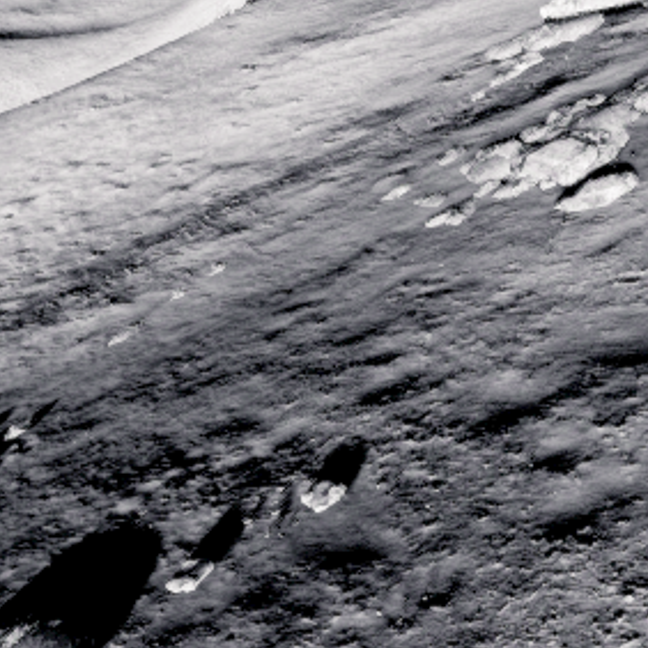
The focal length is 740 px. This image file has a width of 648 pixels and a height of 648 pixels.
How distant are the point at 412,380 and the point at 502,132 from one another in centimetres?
1095

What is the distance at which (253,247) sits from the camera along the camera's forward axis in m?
20.4

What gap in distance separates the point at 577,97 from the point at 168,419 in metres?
12.8

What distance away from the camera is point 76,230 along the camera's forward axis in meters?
30.8

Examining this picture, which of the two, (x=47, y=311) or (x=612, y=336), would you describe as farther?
(x=47, y=311)

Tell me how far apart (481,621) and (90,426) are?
32.1 feet

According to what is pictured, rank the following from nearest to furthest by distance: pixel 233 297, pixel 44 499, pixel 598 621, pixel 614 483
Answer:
pixel 598 621 < pixel 614 483 < pixel 44 499 < pixel 233 297

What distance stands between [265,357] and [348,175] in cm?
1040

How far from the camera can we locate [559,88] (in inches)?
785

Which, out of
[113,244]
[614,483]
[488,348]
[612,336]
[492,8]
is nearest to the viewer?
[614,483]

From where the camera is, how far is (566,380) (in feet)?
27.9

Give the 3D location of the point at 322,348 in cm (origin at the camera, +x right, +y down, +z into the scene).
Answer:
(6, 45, 1242)

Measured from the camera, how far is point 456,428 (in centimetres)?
864

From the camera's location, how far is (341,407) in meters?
10.3

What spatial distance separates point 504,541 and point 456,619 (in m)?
0.98

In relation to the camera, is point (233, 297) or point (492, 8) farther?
point (492, 8)

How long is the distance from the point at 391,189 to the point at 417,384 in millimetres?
9973

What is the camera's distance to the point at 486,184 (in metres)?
15.4

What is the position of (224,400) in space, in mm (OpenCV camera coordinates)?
(-1508, 1304, 12285)

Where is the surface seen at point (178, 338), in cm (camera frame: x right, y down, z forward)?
(-288, 44, 1637)

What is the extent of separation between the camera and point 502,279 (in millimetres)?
11565

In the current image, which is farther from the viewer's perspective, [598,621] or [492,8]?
[492,8]

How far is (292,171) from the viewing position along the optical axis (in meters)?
25.4
